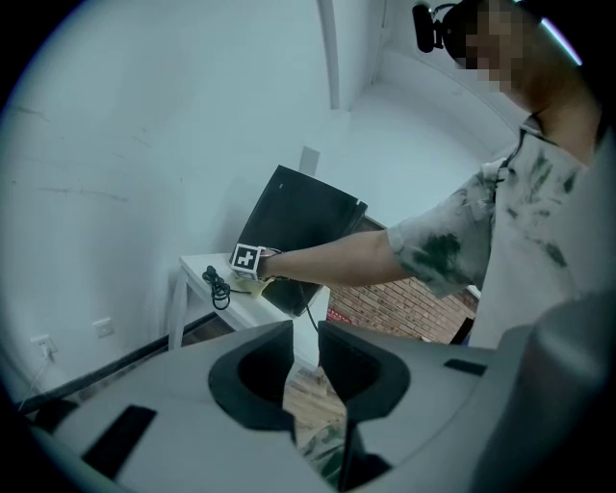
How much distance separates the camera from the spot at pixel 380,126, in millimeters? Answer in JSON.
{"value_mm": 1143}

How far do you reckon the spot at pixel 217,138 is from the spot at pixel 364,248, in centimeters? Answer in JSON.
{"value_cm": 62.3}

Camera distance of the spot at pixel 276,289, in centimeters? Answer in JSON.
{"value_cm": 52.5}

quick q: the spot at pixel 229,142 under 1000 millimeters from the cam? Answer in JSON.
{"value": true}

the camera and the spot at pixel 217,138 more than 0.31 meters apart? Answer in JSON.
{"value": true}

